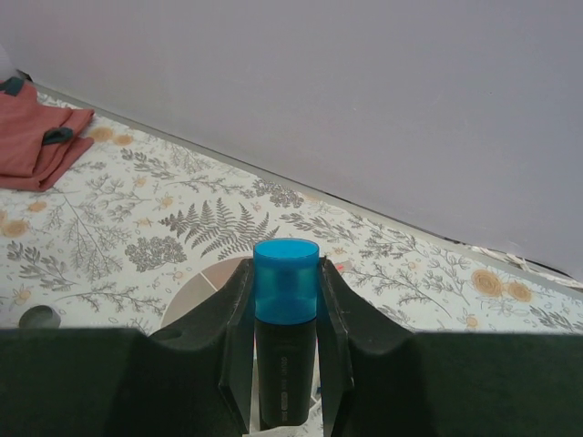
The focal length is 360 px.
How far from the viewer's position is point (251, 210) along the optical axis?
1.633 feet

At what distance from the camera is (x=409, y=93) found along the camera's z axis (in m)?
0.414

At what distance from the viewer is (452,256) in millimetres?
476

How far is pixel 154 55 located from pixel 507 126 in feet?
1.575

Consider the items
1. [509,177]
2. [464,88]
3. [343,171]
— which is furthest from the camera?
[343,171]

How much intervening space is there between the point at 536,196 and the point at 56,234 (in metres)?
0.593

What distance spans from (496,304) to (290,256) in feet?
1.322

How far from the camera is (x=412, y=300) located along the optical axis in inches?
16.82

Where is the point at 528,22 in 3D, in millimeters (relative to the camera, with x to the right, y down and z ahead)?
(213, -180, 319)

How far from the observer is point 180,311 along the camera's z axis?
1.007 ft

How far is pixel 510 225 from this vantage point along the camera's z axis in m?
0.470

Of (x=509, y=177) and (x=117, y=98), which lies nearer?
(x=509, y=177)

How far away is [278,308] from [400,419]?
0.306 feet

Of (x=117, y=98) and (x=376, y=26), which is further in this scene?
(x=117, y=98)

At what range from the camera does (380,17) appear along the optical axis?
36.6 cm

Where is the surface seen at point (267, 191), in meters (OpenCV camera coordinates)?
(-0.036, -0.045, 0.524)

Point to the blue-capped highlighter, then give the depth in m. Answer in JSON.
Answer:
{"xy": [284, 365], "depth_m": 0.145}

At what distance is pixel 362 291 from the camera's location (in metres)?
0.430
